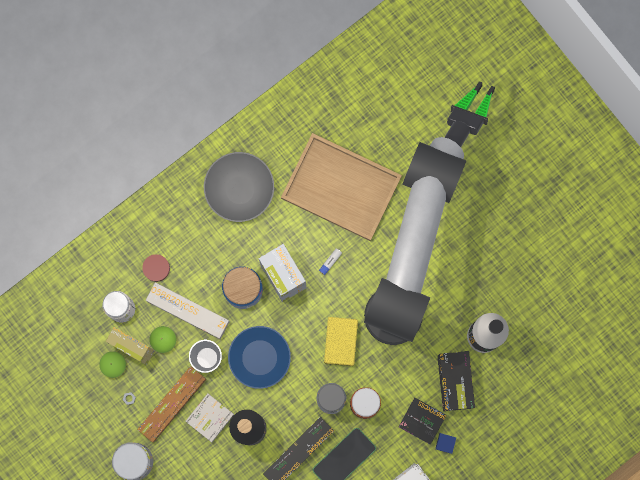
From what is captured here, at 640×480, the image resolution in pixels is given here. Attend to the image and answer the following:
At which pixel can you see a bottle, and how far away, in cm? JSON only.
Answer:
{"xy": [247, 427], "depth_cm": 385.3}

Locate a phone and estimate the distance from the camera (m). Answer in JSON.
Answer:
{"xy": [345, 457], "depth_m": 4.136}

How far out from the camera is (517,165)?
4.224 m

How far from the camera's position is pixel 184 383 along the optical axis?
412.8 centimetres

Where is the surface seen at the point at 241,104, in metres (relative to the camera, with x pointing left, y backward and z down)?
(0.212, -4.959, -0.366)

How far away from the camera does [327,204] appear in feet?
13.814

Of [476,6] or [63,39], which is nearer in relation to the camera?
[476,6]

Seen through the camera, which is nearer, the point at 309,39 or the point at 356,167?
the point at 356,167

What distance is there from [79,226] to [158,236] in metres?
0.766

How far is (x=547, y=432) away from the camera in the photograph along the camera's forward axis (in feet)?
13.619

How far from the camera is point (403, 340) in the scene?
4.141m

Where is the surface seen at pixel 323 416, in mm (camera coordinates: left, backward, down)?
(-8, -4155, 400)

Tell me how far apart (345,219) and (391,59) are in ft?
1.279

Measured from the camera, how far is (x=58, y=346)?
4.174 meters

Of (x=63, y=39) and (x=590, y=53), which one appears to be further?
(x=63, y=39)

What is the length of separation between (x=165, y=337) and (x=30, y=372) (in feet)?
1.064

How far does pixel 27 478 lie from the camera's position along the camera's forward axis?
413.8cm

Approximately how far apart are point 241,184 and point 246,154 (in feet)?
0.262

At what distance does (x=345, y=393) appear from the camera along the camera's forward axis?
4043 millimetres
